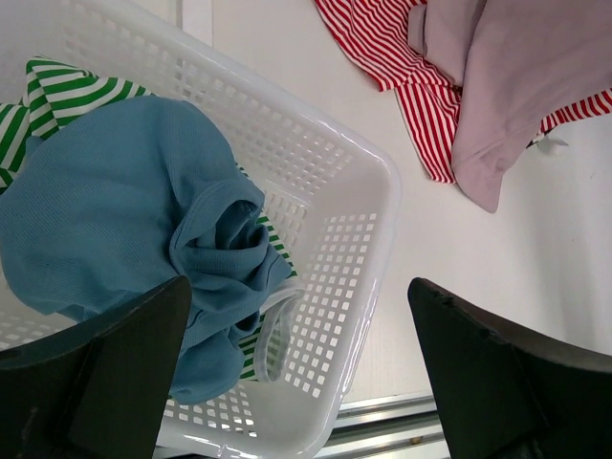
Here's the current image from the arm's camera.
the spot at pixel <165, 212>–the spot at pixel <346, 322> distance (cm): 16.2
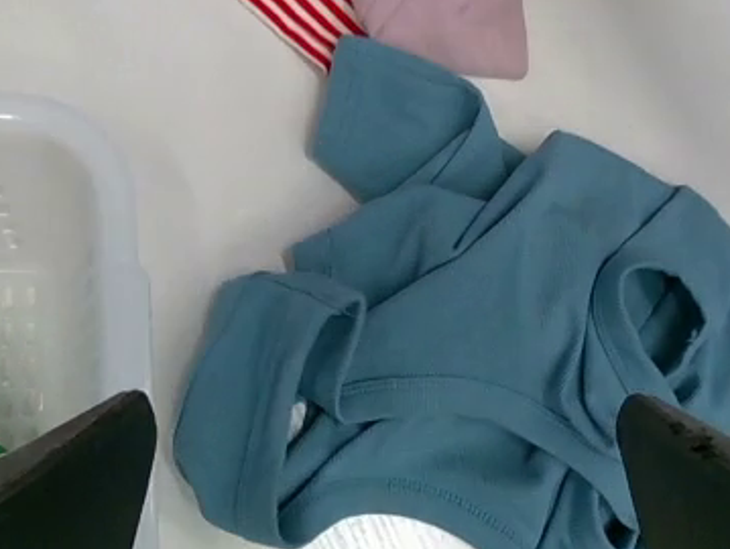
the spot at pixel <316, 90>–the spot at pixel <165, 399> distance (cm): 17.4
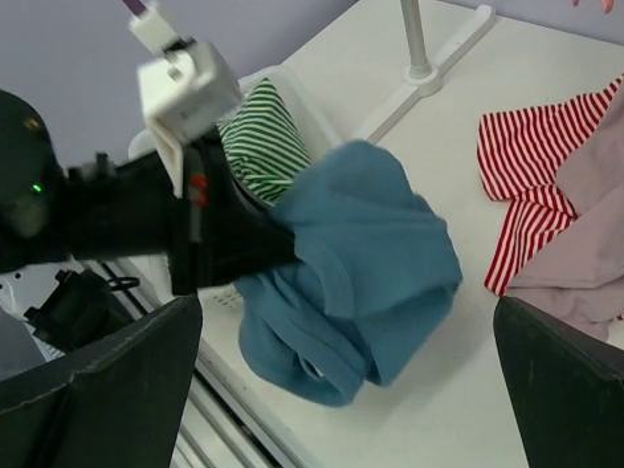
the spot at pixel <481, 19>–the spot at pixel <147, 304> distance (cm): 68.4
